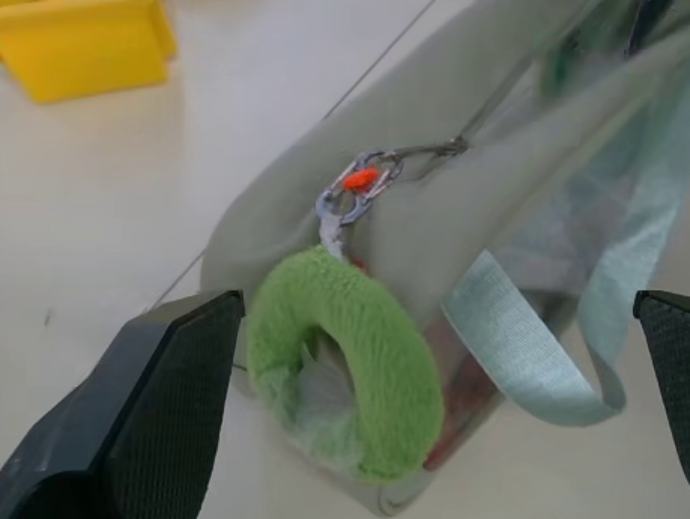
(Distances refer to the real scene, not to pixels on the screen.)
### Tell me the distance between point x=415, y=303 and point x=184, y=399.
8.8cm

### Distance between point x=553, y=393 and point x=414, y=336 please
6.3cm

### Measure point x=30, y=306 to point x=275, y=267, straight line.
24.5cm

### With point x=414, y=336 as zero, what's the depth of point x=30, y=306?
20.8cm

### For this photo, is point x=553, y=393 or point x=125, y=292 closer to the camera?
Point x=553, y=393

### camera to point x=275, y=267 longer than camera to point x=184, y=399? (Y/N)
Y

### Looking at this photo, what's the depth of point x=415, y=303?
15.5cm

